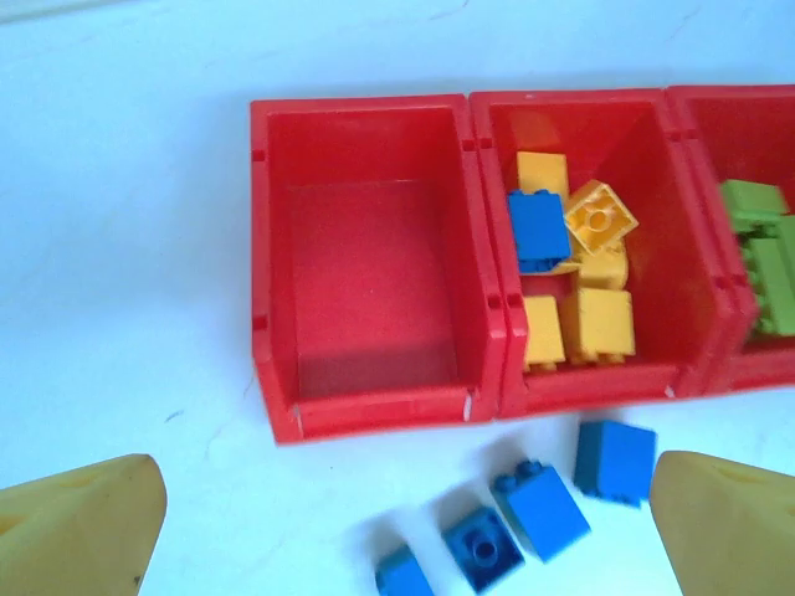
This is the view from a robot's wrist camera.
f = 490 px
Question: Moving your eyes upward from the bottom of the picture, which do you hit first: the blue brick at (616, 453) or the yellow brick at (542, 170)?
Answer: The blue brick.

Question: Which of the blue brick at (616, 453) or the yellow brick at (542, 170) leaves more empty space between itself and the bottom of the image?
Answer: The yellow brick.

